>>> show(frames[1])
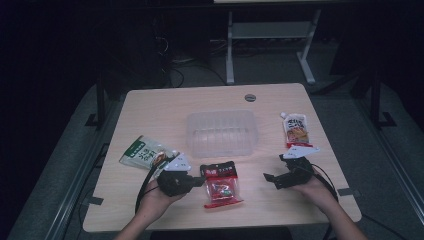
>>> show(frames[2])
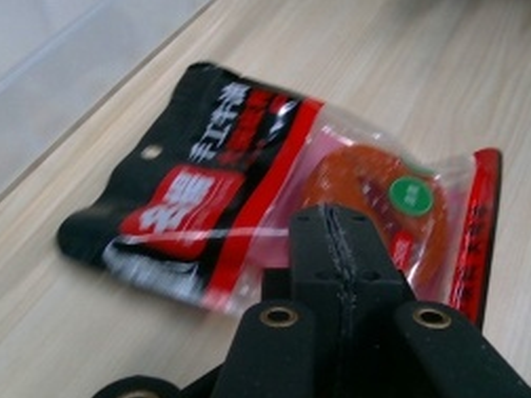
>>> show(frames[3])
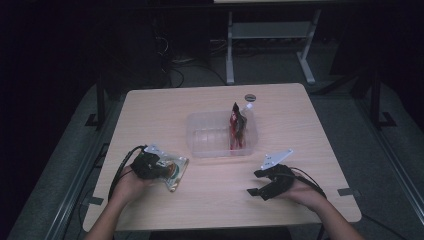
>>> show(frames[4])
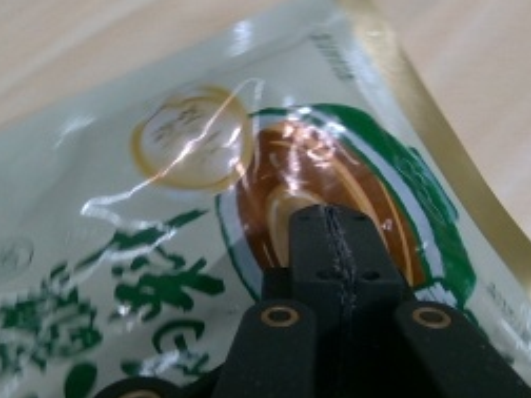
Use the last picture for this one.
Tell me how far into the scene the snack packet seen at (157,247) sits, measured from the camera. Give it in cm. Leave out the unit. 9.6
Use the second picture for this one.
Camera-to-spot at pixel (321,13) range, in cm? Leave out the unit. 26.5
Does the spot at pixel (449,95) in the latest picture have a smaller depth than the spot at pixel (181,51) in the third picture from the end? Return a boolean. true
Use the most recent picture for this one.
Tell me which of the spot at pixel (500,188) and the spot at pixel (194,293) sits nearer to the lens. spot at pixel (194,293)
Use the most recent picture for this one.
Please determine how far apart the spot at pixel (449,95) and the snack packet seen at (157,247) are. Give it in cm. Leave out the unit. 9.4
